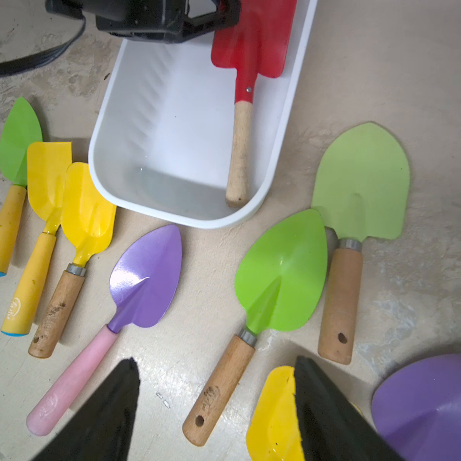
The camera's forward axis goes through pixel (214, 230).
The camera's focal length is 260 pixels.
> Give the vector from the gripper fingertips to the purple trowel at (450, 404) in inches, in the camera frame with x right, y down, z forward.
(6.7, 2.7, 3.6)
